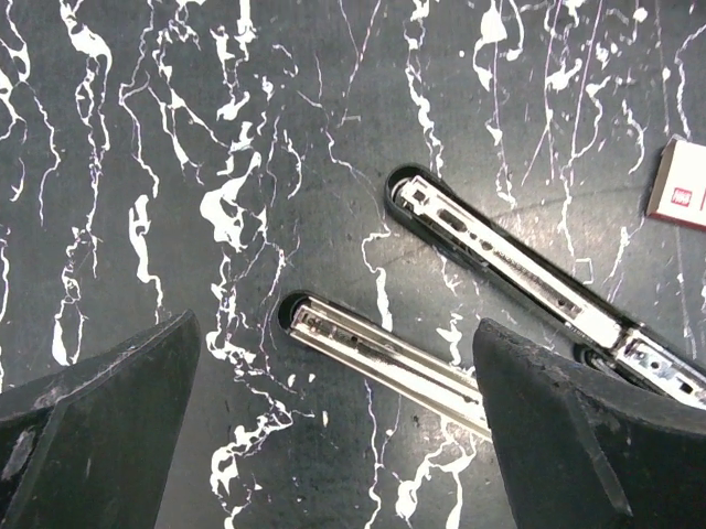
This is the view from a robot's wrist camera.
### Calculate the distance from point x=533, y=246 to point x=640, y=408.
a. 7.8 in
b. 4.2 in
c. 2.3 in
a.

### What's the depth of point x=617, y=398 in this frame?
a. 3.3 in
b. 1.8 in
a.

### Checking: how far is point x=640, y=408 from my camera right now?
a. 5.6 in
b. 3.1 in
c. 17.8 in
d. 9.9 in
b.

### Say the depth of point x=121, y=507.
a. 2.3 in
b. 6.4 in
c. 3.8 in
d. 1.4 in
c.

